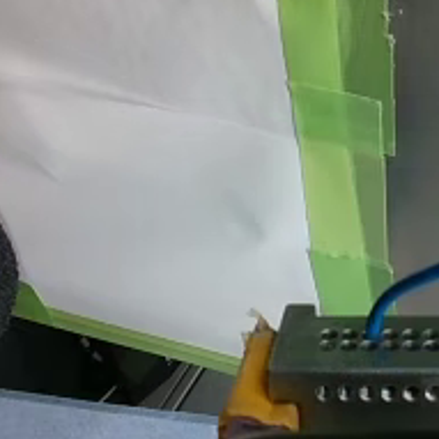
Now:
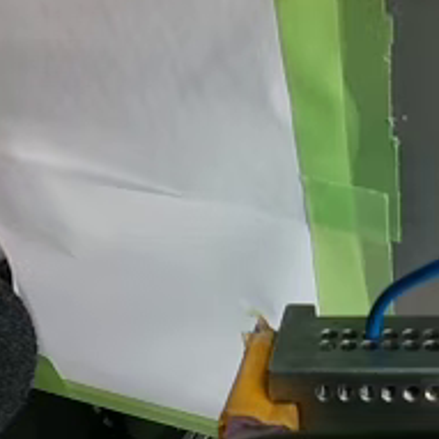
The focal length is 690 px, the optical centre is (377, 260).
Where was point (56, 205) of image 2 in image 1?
[31, 120]
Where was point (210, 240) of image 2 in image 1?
[194, 156]
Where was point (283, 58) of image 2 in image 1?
out of view
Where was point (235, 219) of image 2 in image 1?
[220, 132]
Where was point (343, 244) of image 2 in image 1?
[334, 159]
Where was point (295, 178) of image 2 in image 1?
[283, 85]
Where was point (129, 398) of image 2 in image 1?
[115, 327]
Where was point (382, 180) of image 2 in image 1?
[376, 86]
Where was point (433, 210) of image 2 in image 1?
[430, 119]
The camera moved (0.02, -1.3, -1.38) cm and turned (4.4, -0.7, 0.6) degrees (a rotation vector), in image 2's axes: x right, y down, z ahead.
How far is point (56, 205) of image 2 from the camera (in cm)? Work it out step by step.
Same point in image 1: (31, 120)
Lens distortion: small
Corrected for the turn = (31, 120) rotated by (-4.4, 0.7, -0.6) degrees = (44, 179)
Disparity in y = 179 − 205 = -26 px
Pixels from centre = 179 − 260 = -81 px
Depth = (focal length × move down − pixels from centre × move ahead) ÷ disparity = (690 × (-1.3) − (-81) × (-1.38)) ÷ (-26) = (-897 − 111.78) ÷ (-26) = -1008.78 ÷ (-26) = 38.8 cm
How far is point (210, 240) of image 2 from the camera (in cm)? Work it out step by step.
Same point in image 1: (194, 156)
Lens distortion: small
Corrected for the turn = (194, 156) rotated by (-4.4, 0.7, -0.6) degrees = (204, 212)
Disparity in y = 212 − 240 = -28 px
Pixels from centre = 212 − 260 = -48 px
Depth = (focal length × move down − pixels from centre × move ahead) ÷ disparity = (690 × (-1.3) − (-48) × (-1.38)) ÷ (-28) = (-897 − 66.24) ÷ (-28) = -963.24 ÷ (-28) = 34.4 cm
